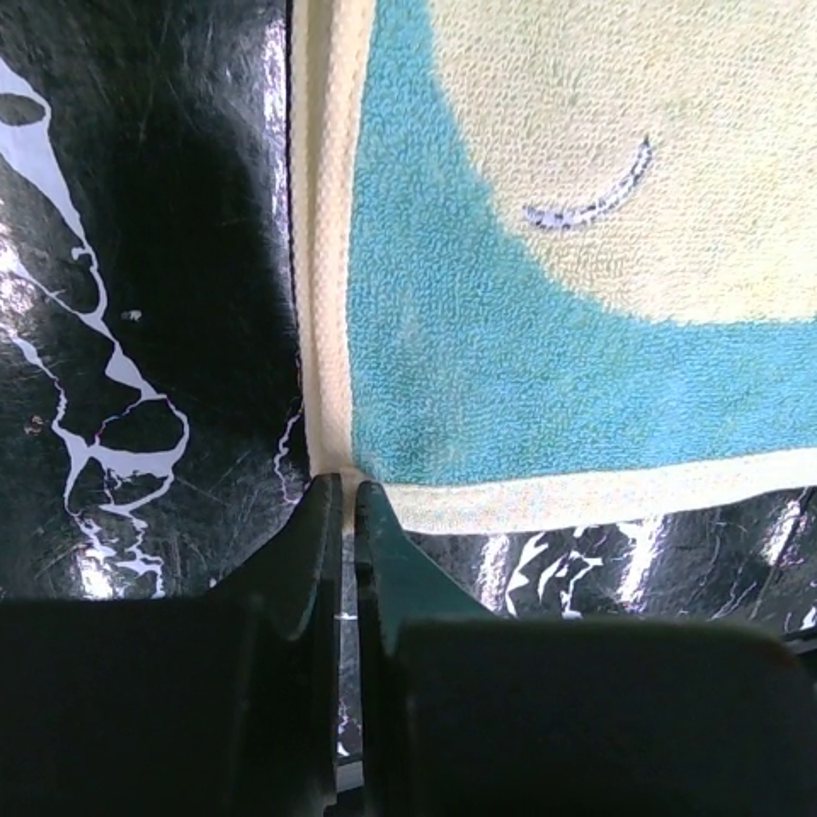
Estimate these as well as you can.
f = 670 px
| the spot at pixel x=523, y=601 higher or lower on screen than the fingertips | lower |
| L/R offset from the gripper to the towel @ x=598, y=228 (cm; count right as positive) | +5.0 |
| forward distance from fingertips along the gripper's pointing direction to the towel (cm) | 3.4 |
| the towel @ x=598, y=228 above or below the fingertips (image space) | above |
